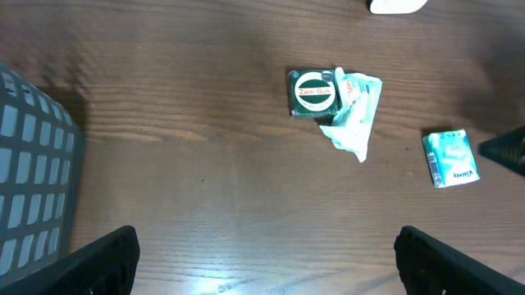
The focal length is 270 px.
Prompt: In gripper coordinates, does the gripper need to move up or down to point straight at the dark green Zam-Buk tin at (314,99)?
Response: The gripper should go down.

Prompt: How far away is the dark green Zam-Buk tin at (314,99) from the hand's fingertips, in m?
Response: It's 0.292 metres.

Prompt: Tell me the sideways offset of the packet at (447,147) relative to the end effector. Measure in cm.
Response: About 25.7 centimetres right.

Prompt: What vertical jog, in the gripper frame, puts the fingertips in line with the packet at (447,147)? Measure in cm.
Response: You'd move 9.1 centimetres down.

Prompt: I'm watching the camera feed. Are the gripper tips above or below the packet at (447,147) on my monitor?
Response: The gripper tips appear below the packet at (447,147) in the image.

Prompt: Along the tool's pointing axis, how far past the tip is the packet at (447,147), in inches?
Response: About 10.4 inches, forward only.

